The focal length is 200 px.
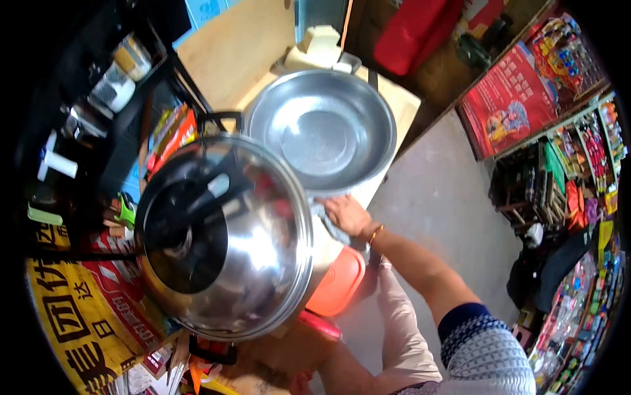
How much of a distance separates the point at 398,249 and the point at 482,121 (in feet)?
5.704

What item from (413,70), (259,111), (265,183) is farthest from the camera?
(413,70)

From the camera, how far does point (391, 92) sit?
2.012 feet

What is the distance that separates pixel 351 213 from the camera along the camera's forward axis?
0.471m

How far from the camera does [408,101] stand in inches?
23.91

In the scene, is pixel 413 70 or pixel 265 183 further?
pixel 413 70

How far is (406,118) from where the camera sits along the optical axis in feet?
1.976

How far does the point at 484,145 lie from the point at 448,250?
0.996 meters

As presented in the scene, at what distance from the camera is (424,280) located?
0.309m

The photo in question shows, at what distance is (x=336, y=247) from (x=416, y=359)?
0.419 m

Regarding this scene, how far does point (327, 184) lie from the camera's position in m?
0.515

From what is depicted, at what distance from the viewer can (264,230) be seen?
274 mm

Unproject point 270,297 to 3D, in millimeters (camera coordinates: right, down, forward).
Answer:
(-86, 140, 281)

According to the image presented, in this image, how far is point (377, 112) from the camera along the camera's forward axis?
0.481 metres

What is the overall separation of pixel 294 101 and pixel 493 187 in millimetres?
1934

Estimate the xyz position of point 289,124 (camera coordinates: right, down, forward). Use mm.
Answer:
(-106, -236, 546)

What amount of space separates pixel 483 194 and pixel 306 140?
1.711 meters

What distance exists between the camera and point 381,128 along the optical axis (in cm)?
48.5

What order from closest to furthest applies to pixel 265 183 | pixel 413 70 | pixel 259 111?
pixel 265 183
pixel 259 111
pixel 413 70

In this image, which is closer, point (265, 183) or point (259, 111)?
point (265, 183)

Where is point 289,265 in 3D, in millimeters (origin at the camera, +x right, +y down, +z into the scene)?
(-58, 91, 303)

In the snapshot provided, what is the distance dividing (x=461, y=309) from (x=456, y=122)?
77.31 inches
